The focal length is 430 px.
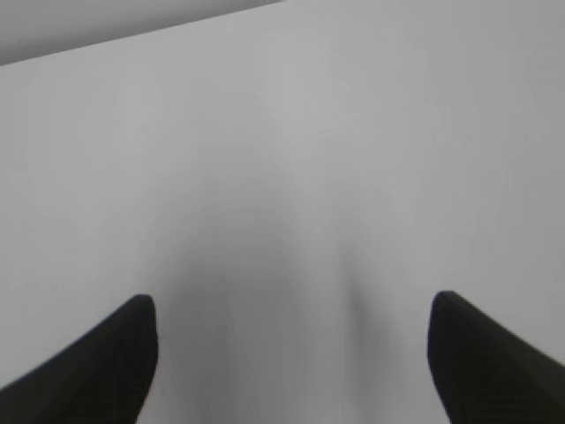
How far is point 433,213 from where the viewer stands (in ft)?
0.777

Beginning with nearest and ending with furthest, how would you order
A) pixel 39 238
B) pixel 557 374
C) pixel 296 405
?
pixel 557 374 < pixel 296 405 < pixel 39 238

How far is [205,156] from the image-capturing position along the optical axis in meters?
0.280

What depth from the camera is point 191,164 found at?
27.9 centimetres

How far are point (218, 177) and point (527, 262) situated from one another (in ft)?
0.577

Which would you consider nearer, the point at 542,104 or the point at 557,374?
the point at 557,374

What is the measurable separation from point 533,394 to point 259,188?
20.1 cm

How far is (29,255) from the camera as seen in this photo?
27.1 cm

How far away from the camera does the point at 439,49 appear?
0.283 meters

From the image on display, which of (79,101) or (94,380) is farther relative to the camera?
(79,101)

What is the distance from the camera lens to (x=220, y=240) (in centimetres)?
25.2

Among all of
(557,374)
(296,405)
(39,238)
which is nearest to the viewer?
(557,374)

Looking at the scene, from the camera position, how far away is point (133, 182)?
28.1 cm

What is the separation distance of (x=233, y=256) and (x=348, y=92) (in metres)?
0.129

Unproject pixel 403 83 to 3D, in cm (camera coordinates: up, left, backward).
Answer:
(7.2, -7.6, -27.6)

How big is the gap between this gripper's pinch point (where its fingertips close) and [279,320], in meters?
0.111

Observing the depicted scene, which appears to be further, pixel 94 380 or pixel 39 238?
pixel 39 238

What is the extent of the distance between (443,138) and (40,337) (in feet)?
0.842

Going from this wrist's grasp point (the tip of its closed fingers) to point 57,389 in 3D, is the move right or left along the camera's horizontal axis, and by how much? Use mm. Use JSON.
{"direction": "left", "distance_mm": 42}

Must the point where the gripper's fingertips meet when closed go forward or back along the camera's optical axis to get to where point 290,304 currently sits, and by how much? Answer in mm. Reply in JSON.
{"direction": "forward", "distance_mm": 109}

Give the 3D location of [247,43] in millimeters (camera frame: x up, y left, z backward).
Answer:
(111, 25, -316)

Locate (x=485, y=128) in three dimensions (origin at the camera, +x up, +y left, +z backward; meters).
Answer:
(0.040, -0.117, -0.253)

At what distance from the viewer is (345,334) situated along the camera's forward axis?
21.8 cm

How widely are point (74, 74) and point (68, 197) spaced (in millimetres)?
108

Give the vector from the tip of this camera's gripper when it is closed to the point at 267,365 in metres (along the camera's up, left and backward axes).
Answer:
(-0.048, 0.010, -0.098)

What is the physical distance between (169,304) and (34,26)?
245 millimetres

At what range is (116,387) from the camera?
0.315ft
